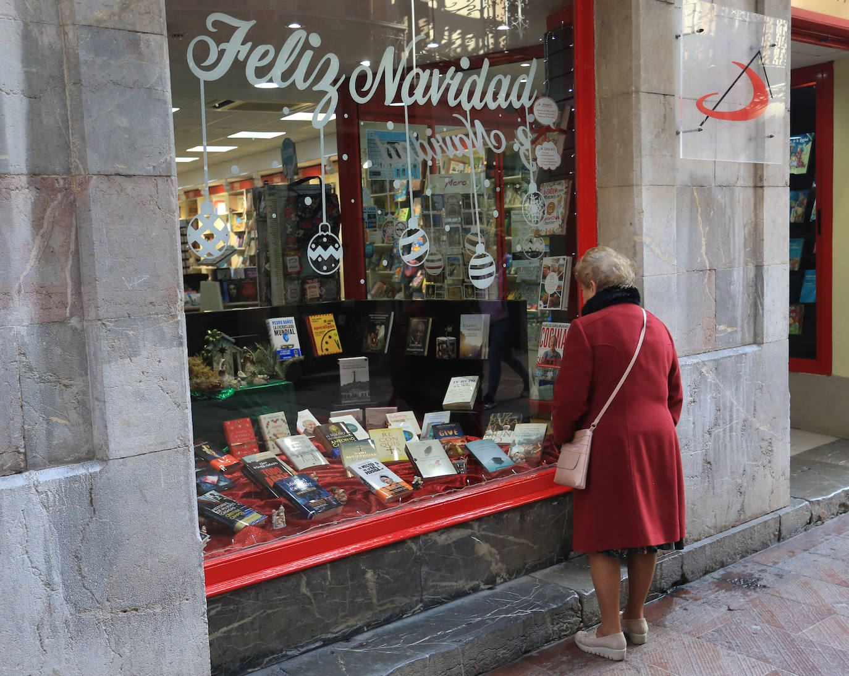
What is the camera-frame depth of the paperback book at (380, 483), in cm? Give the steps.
Edges: (357, 462), (402, 497)
True span parallel to the image plane ≈ 28.3 cm
Apparent span = √((402 − 357)² + (497 − 462)²) = 57 px
Focal length ≈ 810 px
Distance from the camera = focal length × true span ÷ apparent span = 810 × 28.3 ÷ 57 = 402.2 cm
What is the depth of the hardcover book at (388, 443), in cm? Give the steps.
Edges: (370, 438), (405, 438)
True span parallel to the image plane ≈ 18.6 cm
Apparent span = 405 − 370 = 35 px
Distance from the camera = focal length × true span ÷ apparent span = 810 × 18.6 ÷ 35 = 430.5 cm
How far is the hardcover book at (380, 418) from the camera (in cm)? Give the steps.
Edges: (364, 412), (397, 410)
True span parallel to the image plane ≈ 18.5 cm
Apparent span = √((397 − 364)² + (412 − 410)²) = 33 px
Distance from the camera = focal length × true span ÷ apparent span = 810 × 18.5 ÷ 33 = 454.1 cm
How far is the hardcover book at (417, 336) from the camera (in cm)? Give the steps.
Edges: (420, 317), (415, 355)
True span parallel to the image plane ≈ 22.7 cm
Apparent span = √((420 − 415)² + (355 − 317)²) = 38 px
Distance from the camera = focal length × true span ÷ apparent span = 810 × 22.7 ÷ 38 = 483.9 cm
